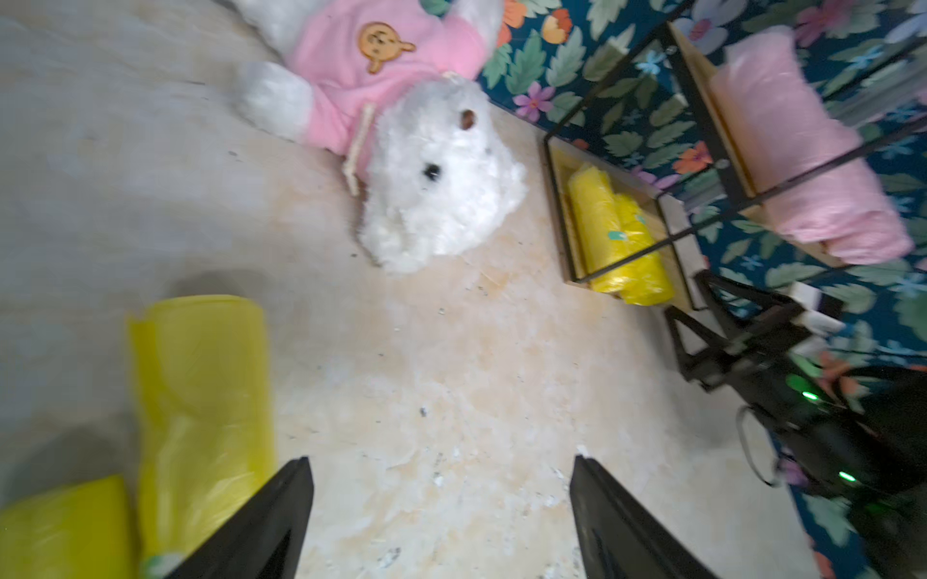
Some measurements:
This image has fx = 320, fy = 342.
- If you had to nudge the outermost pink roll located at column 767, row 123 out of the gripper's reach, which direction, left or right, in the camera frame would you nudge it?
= right
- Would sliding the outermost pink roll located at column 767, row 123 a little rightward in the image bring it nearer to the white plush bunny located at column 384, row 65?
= no
